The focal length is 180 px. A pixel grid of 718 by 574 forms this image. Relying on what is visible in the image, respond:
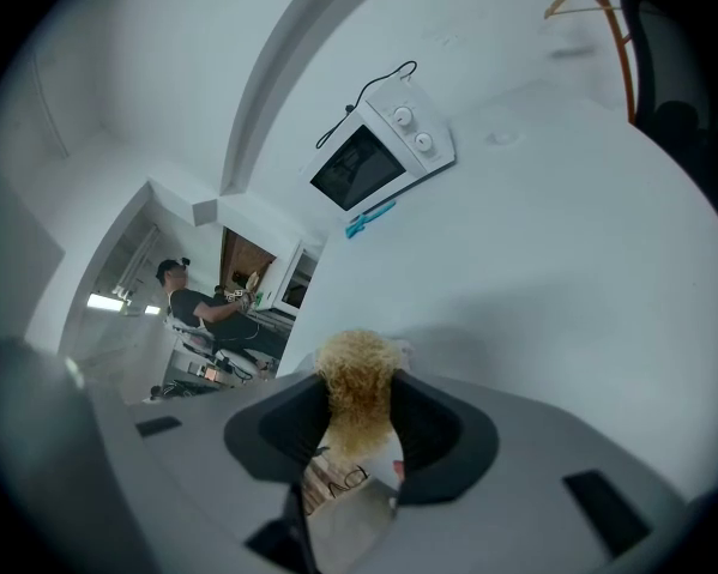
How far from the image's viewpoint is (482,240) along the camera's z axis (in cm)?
24.3

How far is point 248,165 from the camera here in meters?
0.983

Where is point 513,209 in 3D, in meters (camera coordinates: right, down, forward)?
(0.243, -0.120, 0.216)

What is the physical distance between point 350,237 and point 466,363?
0.514 m

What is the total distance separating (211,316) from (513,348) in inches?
60.74

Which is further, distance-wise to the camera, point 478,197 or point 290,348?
point 290,348

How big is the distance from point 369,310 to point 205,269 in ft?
13.759

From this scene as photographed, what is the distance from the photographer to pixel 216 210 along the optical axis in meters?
1.238

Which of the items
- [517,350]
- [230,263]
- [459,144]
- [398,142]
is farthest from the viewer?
[230,263]

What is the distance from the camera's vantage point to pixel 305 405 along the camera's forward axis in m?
0.078

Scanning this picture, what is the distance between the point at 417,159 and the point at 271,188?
1.187m

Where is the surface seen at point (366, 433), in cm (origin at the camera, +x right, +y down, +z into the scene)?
(0.4, 9.0, 9.4)

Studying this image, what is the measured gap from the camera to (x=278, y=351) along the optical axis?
133.1 centimetres

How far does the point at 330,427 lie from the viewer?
0.321 ft

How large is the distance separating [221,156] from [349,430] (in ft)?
4.590

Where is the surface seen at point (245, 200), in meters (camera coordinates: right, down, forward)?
(-0.928, -0.695, 1.233)

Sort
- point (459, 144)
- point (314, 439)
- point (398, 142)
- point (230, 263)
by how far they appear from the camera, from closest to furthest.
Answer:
point (314, 439), point (398, 142), point (459, 144), point (230, 263)

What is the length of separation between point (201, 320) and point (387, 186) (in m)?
1.460

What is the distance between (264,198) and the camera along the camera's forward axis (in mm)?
1261

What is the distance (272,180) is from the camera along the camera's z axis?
1075mm

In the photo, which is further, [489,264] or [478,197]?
[478,197]

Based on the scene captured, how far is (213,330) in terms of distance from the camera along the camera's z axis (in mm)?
1097

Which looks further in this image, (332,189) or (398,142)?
(332,189)
